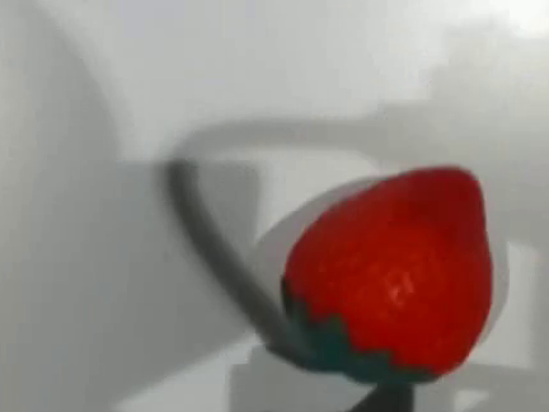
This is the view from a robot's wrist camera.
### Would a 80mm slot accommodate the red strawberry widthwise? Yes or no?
yes

